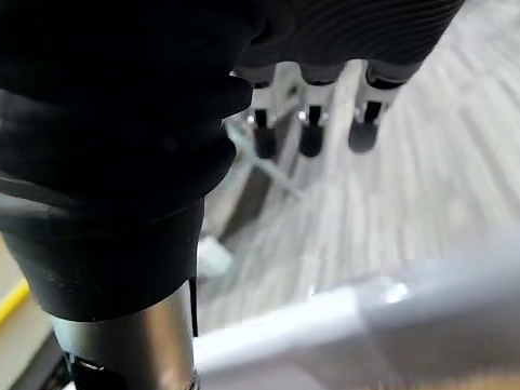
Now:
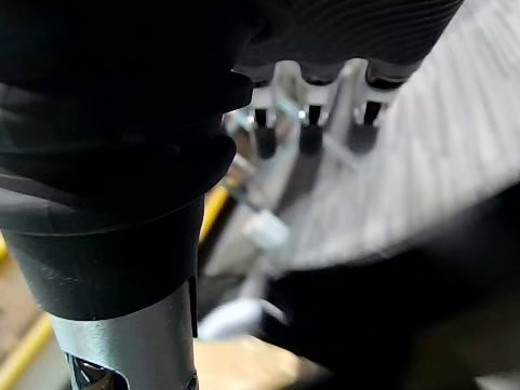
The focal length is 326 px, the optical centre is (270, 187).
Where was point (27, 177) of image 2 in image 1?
on the gripper
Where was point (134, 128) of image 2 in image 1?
on the gripper
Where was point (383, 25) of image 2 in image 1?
on the gripper
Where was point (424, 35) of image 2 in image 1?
on the gripper
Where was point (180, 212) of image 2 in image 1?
on the gripper
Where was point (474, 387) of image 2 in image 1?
out of view
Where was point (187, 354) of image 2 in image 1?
on the gripper
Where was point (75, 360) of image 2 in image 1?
on the gripper
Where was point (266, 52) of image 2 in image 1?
on the gripper
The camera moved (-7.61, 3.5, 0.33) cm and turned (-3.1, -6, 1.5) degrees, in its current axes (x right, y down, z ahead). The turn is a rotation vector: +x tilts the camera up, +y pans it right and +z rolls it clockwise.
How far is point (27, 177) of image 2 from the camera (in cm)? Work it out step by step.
In image 1: it moves with the camera, so can't triangulate
Depth: about 5.1 cm
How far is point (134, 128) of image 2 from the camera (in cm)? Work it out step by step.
In image 1: it moves with the camera, so can't triangulate
Depth: about 5.0 cm
